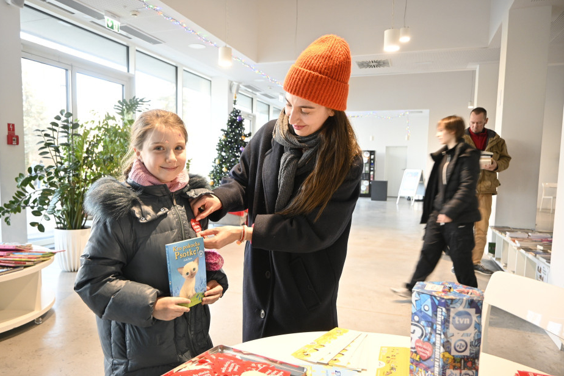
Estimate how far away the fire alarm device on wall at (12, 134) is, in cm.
464.5
